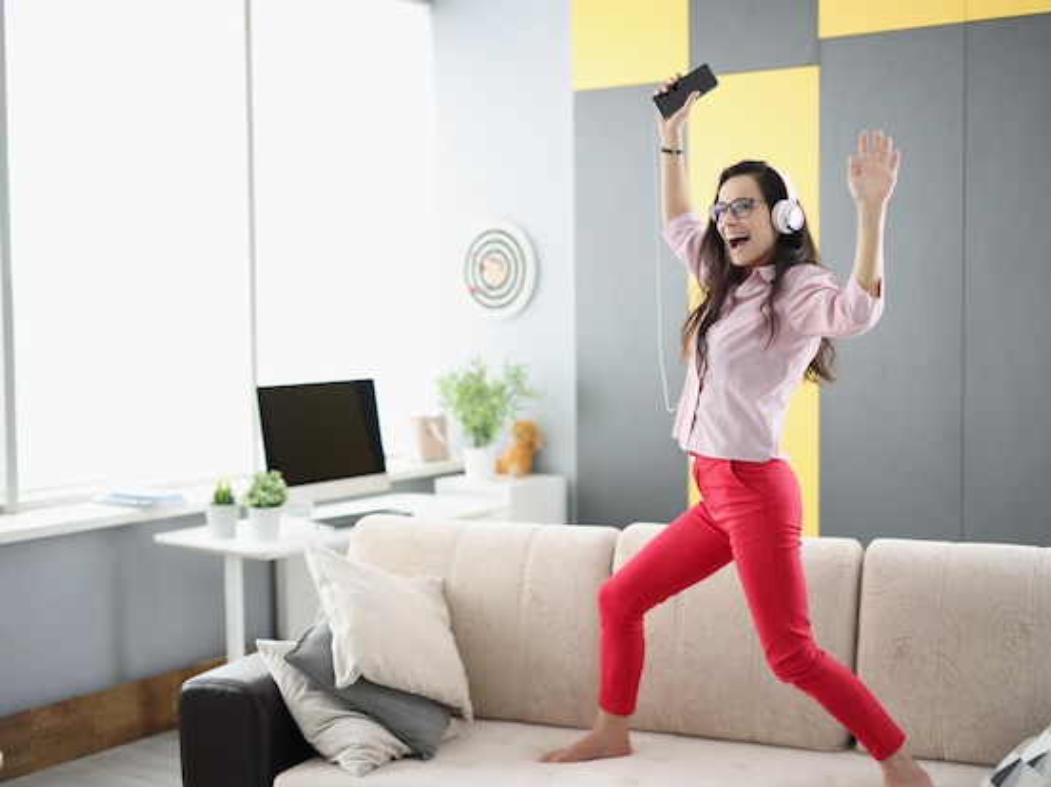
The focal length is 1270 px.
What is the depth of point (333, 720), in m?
2.611
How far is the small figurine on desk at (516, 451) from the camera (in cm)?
553.1
